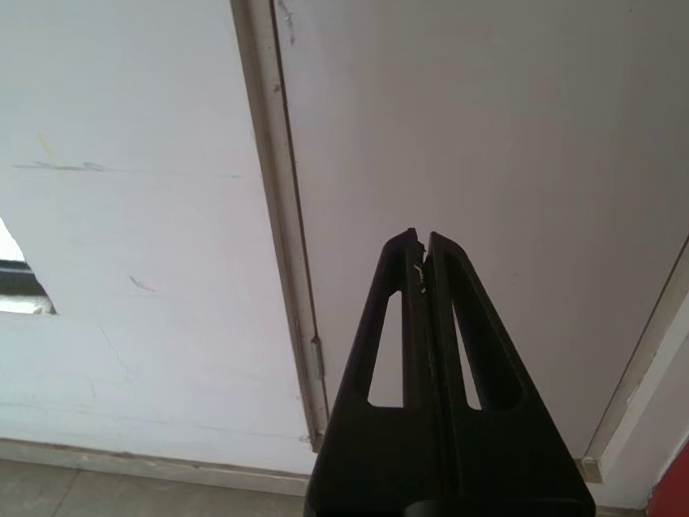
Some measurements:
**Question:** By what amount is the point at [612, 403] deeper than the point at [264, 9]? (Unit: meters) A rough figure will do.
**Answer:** 0.30 m

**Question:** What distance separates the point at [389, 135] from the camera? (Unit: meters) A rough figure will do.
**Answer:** 0.63 m

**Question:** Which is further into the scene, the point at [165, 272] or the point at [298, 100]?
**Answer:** The point at [165, 272]

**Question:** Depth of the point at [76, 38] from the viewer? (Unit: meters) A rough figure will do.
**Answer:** 0.59 m

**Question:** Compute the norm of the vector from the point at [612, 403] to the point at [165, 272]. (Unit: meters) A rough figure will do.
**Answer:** 0.76 m

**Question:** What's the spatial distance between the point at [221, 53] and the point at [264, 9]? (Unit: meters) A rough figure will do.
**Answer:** 0.06 m

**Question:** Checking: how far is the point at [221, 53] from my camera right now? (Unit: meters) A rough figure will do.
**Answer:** 0.57 m

